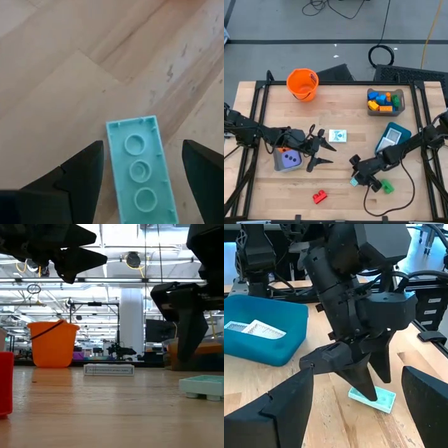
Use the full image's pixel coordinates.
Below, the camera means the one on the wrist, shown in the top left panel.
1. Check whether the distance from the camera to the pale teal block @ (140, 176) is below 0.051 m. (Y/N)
N
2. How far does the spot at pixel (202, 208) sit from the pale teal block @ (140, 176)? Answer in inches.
Straight line: 1.6 in.
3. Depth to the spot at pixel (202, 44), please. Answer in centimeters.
I'd say 16.0 cm.
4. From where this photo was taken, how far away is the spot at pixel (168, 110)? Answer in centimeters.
Approximately 14.2 cm.
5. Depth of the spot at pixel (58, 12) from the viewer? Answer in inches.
I'd estimate 6.4 in.
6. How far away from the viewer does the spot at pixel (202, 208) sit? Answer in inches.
The camera is 3.2 in from the spot at pixel (202, 208).
